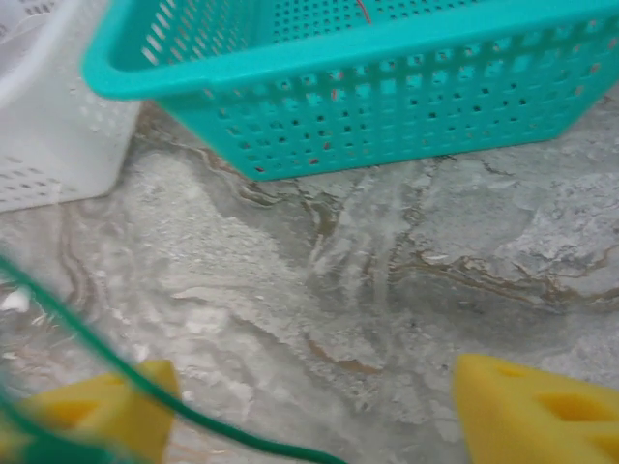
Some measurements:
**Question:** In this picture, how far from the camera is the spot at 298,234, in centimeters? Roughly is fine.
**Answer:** 22 centimetres

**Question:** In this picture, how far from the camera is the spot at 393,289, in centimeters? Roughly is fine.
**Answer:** 19 centimetres

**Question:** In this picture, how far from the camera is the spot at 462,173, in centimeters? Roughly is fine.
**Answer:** 22 centimetres

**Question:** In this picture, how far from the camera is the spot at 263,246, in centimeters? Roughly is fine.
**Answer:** 22 centimetres

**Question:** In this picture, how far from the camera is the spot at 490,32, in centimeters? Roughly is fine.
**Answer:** 12 centimetres

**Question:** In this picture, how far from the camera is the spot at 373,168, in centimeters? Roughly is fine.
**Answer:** 23 centimetres

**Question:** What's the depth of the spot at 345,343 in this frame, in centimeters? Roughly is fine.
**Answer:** 18 centimetres

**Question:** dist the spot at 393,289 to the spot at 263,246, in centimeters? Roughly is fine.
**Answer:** 8 centimetres

